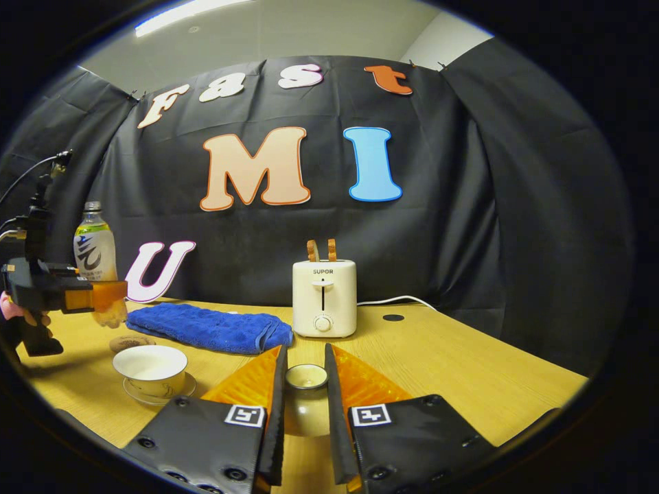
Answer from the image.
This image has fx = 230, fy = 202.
> How far off is the surface at (312, 406) from whoever took this picture?
around 0.086 m
> How much distance separates the camera from the surface at (382, 285)?
around 0.667 m
> Farther one, the surface at (301, 147) or the surface at (276, 370)?
the surface at (301, 147)
> Kindly provide the distance between the surface at (465, 122) and the surface at (382, 285).
around 0.783 m
> How far does the surface at (163, 226) lie from the point of view of this shot?
around 0.662 m
> What depth does the camera see the surface at (174, 186) at?
around 0.653 m
